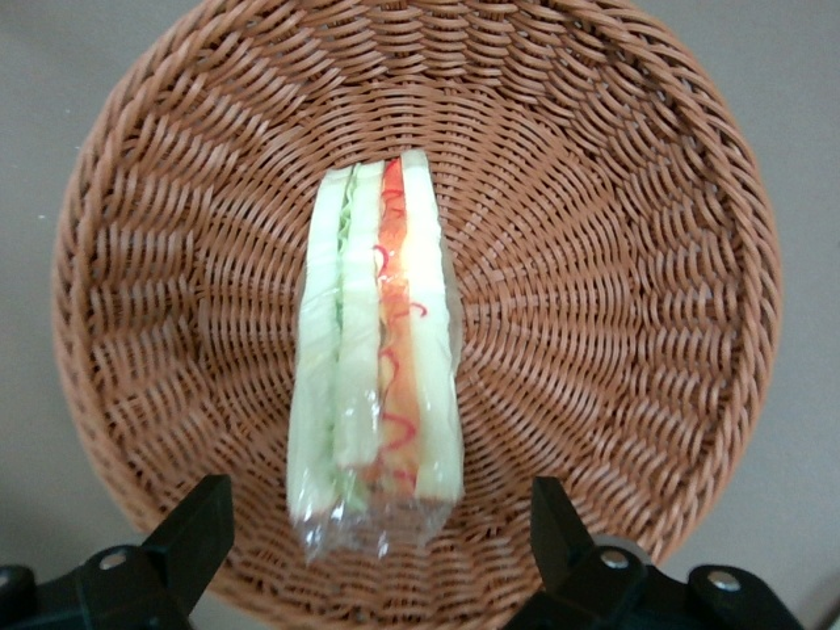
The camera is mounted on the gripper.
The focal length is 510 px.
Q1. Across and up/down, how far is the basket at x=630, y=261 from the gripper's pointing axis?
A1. Right 0.113 meters and up 0.067 meters

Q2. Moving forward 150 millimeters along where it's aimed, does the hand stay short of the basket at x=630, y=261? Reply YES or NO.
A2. NO

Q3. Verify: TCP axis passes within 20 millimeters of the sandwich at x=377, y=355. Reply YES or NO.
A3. NO

